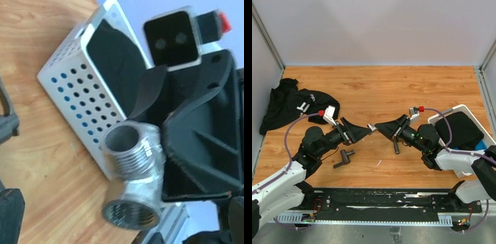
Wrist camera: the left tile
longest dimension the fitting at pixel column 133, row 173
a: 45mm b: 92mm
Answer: a: 45mm
